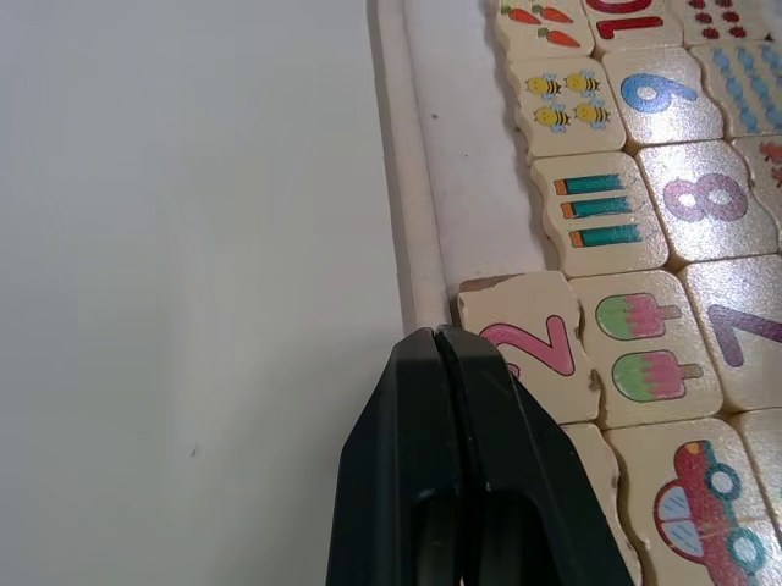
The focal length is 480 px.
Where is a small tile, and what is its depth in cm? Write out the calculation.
Pixel: (734, 293)
Opposite edges: (729, 260), (748, 409)
Apparent span = sqrt((748 - 729)**2 + (409 - 260)**2) = 150 px
Physical span ~ 3.6 cm
Distance from the camera = focal length * physical span / apparent span = 480 * 3.6 / 150 = 11.5 cm
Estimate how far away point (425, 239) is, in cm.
12.4
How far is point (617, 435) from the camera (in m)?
0.103
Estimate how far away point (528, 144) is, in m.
0.134
